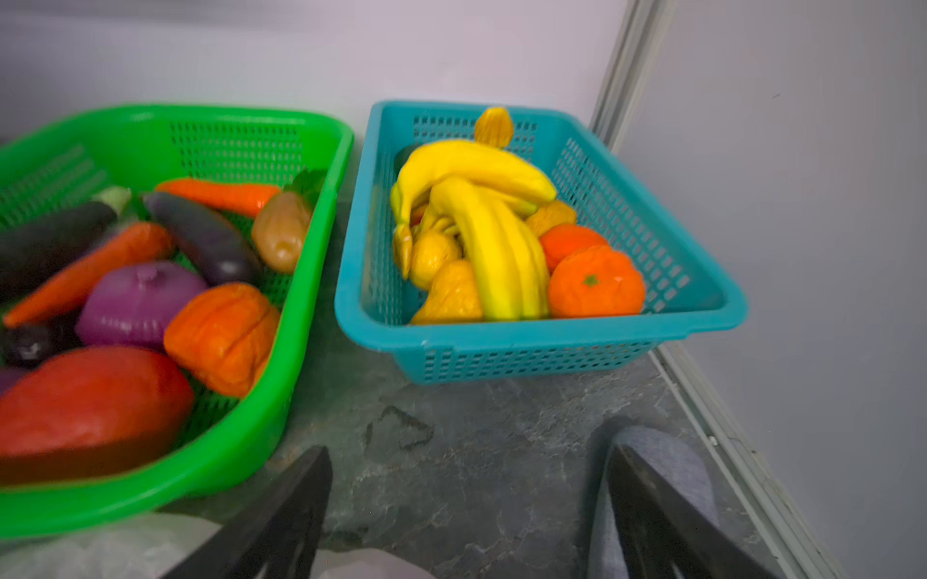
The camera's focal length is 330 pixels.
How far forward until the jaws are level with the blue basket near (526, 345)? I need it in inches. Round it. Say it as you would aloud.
three inches
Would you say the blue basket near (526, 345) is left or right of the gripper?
right
